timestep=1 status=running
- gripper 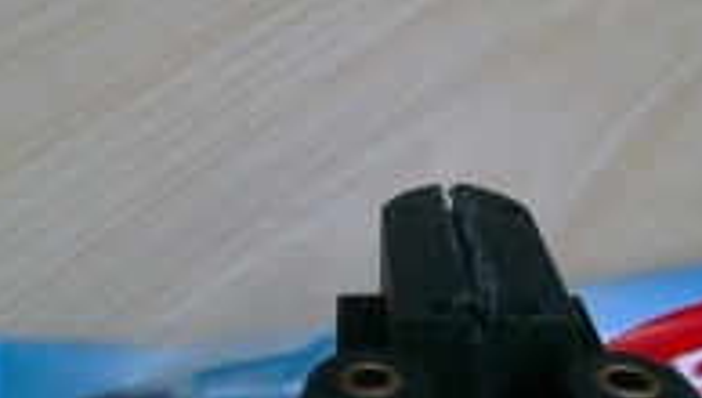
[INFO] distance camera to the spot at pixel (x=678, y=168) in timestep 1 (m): 0.194
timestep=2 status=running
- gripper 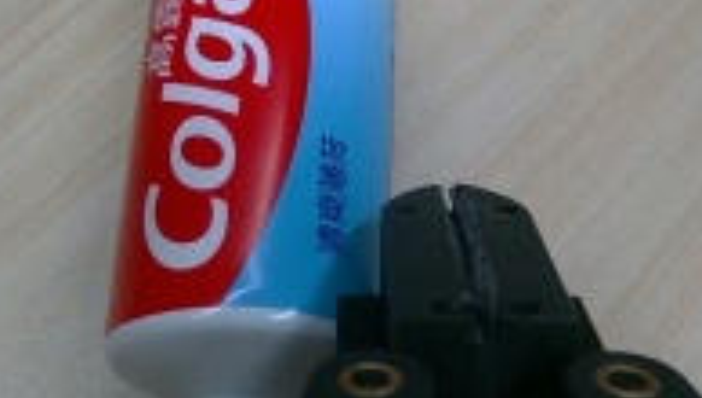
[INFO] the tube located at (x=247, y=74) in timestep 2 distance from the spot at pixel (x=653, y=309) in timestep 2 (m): 0.079
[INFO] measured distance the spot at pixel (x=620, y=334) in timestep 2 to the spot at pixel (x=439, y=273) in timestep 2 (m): 0.060
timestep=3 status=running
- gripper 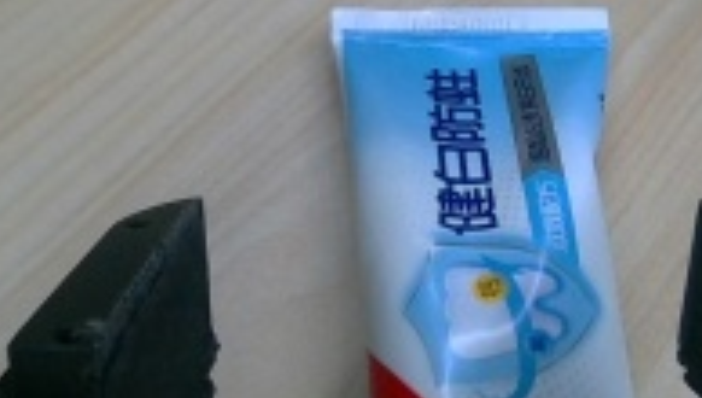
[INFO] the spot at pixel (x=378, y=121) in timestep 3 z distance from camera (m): 0.149
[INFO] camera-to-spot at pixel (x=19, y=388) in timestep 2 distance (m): 0.128
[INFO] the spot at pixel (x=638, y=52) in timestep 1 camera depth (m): 0.215
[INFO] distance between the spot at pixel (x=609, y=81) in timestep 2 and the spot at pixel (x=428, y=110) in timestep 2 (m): 0.037
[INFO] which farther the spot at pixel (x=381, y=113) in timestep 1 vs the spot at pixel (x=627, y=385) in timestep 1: spot at pixel (x=381, y=113) in timestep 1
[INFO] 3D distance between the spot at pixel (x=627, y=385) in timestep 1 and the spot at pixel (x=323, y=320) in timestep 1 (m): 0.099
